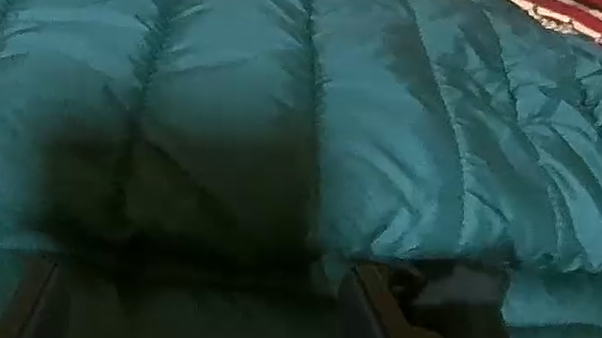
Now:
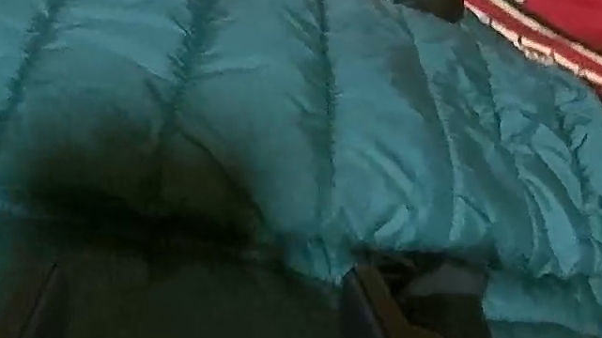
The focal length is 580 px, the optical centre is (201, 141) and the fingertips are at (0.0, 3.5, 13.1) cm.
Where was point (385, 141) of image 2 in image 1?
[380, 136]
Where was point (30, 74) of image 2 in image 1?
out of view
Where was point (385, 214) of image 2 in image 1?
[383, 220]
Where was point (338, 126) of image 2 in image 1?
[326, 121]
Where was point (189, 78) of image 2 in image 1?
[153, 79]
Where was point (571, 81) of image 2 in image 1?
[592, 50]
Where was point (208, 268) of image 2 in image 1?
[187, 292]
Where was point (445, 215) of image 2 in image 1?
[454, 215]
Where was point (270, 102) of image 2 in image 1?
[246, 100]
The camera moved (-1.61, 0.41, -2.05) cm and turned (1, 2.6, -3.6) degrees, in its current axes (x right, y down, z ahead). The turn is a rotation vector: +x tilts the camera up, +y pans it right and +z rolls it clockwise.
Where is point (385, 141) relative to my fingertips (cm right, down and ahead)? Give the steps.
Same point in image 1: (380, 136)
Lens distortion: small
Corrected for the turn = (380, 136) rotated by (-1, -2.6, 3.6) degrees = (351, 156)
Shift in x = 351 - 385 = -34 px
Pixels from centre = 351 - 201 = 150 px
Depth = (focal length × move right - pixels from centre × move ahead) / shift = (580 × (-1.61) - 150 × (-2.05)) / (-34) = (-933.8 - (-307.5)) / (-34) = -626.3 / (-34) = 18.4 cm
Right of the camera ≈ 6.0 cm
Down from the camera ≈ 0.0 cm
Offset = (right, down, depth) - fingertips = (6.0, 0.0, 18.4) - (0.0, 3.5, 13.1) = (6.0, -3.5, 5.3) cm
Would closing now pinch that exact spot? no
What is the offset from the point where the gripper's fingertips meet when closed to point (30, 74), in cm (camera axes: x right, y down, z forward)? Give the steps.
Same point in image 1: out of view, so can't triangulate
Estimated depth ≈ 16.8 cm
Right of the camera ≈ -5.1 cm
Down from the camera ≈ -2.0 cm
Offset = (right, down, depth) - fingertips = (-5.1, -2.0, 16.8) - (0.0, 3.5, 13.1) = (-5.1, -5.5, 3.7) cm
Would closing now pinch that exact spot? no
